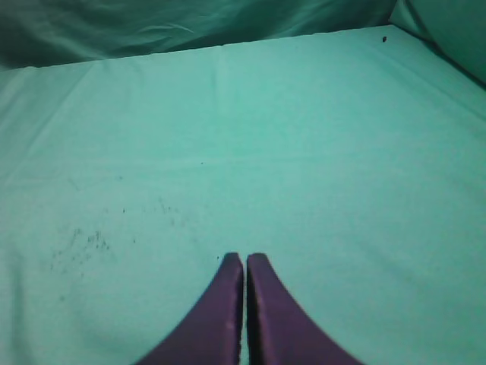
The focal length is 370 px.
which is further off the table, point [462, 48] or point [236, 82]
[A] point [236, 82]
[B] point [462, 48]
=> B
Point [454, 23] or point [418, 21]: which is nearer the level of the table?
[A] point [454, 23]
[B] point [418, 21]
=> B
